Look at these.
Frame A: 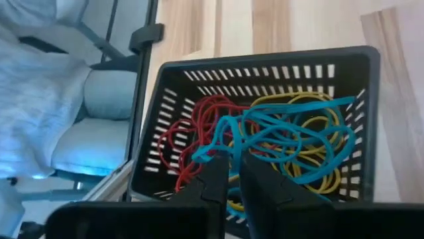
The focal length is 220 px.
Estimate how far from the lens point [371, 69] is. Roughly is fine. 11 cm
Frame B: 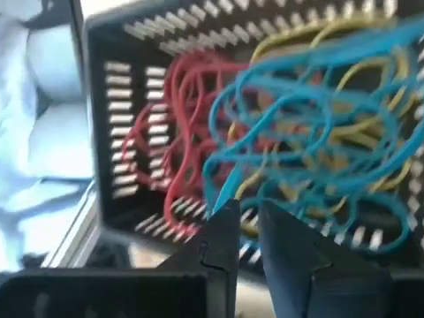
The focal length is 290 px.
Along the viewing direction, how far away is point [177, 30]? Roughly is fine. 14 cm
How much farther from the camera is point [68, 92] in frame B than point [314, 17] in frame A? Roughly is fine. 47 cm
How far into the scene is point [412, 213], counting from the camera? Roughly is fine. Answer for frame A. 4 cm
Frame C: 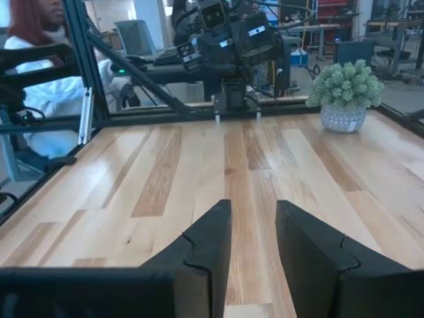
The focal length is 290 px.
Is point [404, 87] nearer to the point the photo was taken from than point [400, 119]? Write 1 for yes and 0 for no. 0
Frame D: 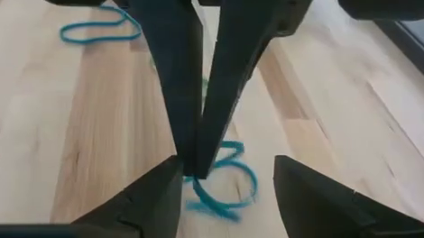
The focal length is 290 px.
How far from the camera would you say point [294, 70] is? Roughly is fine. 32 cm
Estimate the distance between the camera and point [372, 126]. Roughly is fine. 29 cm
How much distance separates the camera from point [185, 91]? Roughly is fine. 11 cm
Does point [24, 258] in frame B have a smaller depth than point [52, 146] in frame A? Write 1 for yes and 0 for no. 1
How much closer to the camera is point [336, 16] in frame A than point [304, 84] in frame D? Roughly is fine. 13 cm
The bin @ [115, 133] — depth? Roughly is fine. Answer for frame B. 16 cm
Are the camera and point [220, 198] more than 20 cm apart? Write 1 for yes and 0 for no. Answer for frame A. 0
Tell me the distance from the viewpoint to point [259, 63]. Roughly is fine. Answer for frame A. 15 cm
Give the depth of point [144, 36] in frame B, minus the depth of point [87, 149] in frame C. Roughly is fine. -50 cm
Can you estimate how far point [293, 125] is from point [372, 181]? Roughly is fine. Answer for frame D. 8 cm
